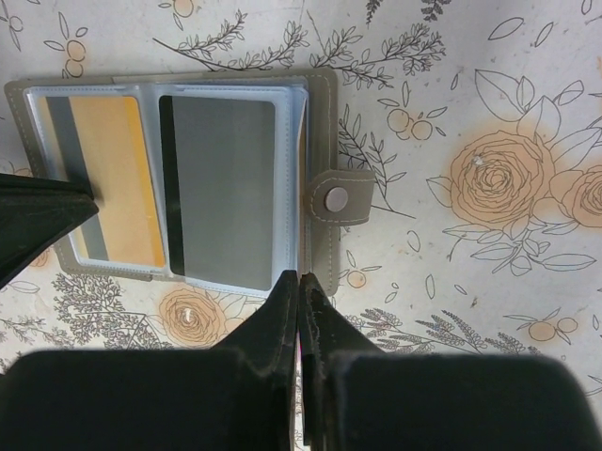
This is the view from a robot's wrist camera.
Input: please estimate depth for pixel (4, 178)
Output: 176 millimeters.
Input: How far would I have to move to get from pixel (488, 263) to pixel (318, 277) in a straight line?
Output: 79 millimeters.
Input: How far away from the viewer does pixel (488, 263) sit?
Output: 182 millimeters.
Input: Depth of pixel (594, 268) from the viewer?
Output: 173 millimeters.
